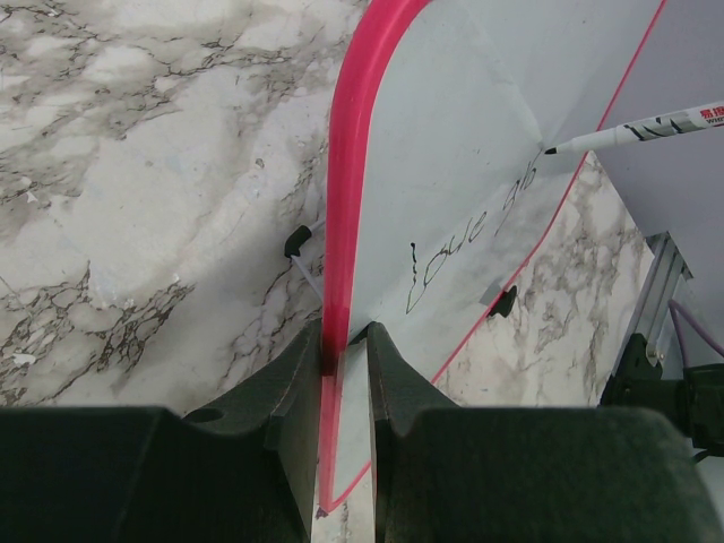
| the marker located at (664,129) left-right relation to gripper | right |
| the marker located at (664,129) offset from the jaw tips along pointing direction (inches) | 3.9 |
